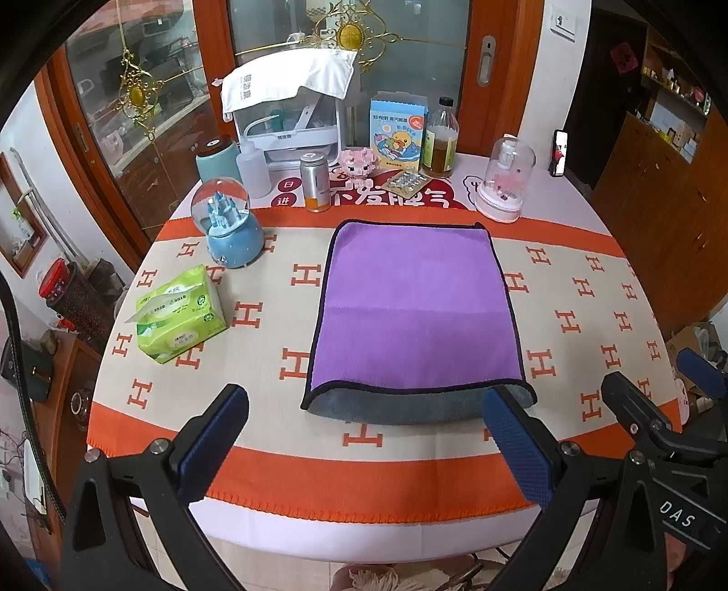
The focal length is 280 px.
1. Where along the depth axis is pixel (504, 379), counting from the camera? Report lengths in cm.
32.0 cm
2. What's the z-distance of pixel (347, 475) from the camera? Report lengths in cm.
27.8 cm
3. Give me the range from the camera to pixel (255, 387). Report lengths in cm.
33.5 cm
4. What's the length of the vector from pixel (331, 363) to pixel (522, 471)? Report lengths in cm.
29.4 cm
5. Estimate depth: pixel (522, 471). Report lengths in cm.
7.2 cm
